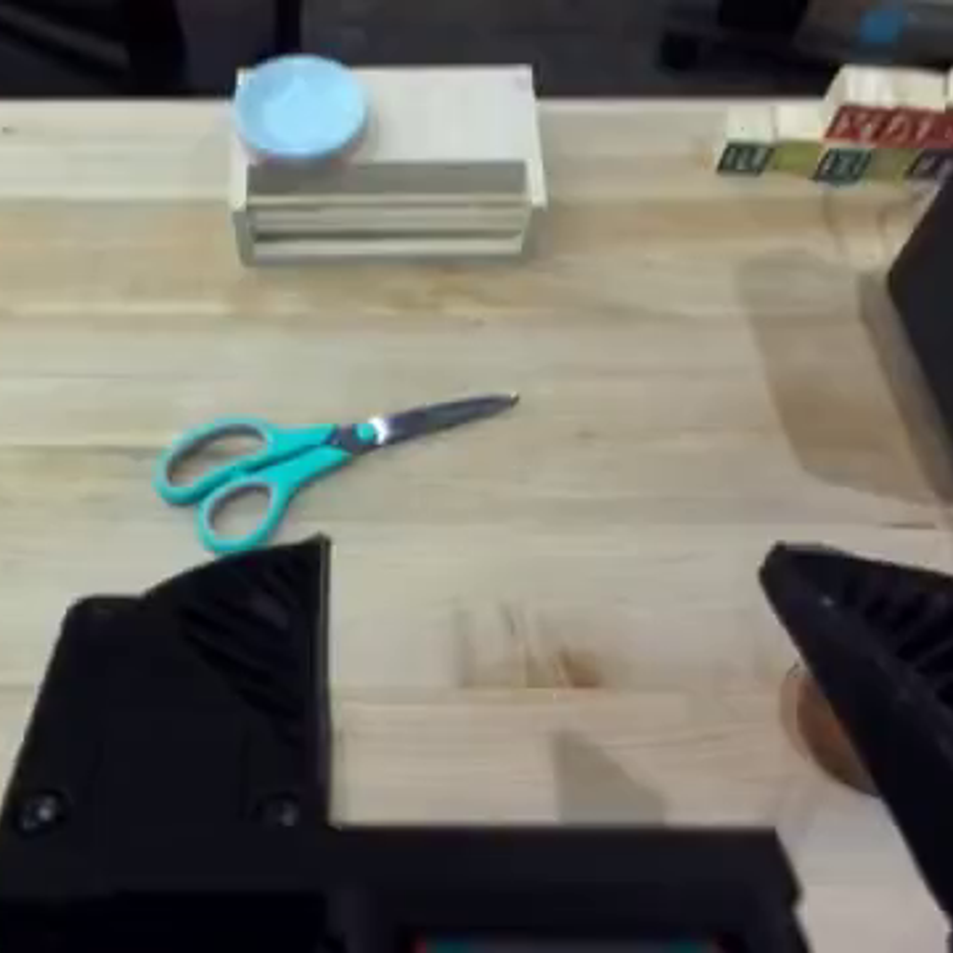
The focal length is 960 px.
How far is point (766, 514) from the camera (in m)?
0.526
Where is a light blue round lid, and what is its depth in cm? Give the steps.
Pixel: (303, 107)
Edges: (234, 108), (366, 108)
Size in pixels = 366 - 234 = 132 px
True size ≈ 7.8 cm
Distance from the camera = focal length · true size / size in pixels = 960 · 7.8 / 132 = 56.7 cm
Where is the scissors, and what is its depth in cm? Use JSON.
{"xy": [297, 453], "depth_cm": 53.7}
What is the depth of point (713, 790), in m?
0.467
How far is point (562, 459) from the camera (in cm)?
54.3
